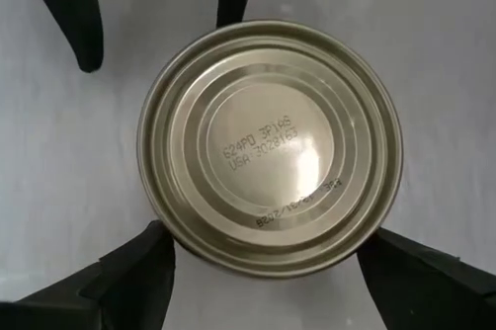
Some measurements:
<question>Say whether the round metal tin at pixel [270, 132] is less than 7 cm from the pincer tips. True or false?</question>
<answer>true</answer>
